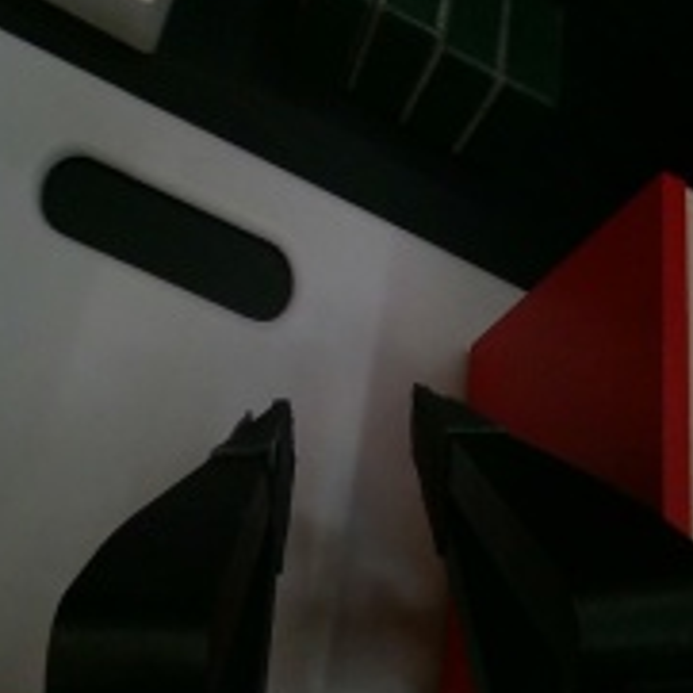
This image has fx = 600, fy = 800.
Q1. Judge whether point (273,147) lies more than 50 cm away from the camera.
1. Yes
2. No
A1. 2

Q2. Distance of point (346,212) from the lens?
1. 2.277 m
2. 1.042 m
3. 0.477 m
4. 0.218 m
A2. 4

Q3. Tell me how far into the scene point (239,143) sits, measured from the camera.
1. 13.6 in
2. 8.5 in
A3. 2

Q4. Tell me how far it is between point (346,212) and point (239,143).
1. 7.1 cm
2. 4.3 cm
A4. 2

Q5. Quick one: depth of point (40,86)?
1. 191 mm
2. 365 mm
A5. 1

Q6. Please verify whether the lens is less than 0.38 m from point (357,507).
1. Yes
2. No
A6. 1

